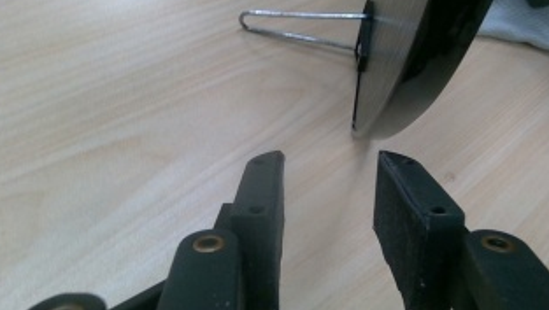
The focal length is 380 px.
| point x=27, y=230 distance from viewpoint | 157mm |
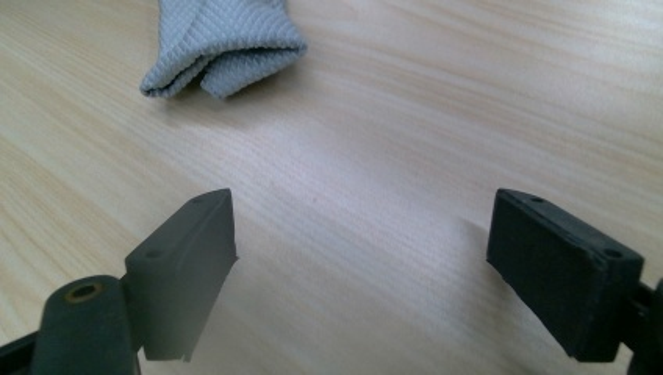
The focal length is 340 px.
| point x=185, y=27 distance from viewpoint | 157mm |
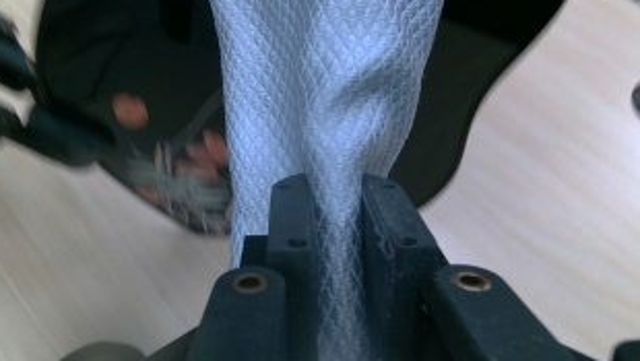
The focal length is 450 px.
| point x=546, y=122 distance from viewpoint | 345mm |
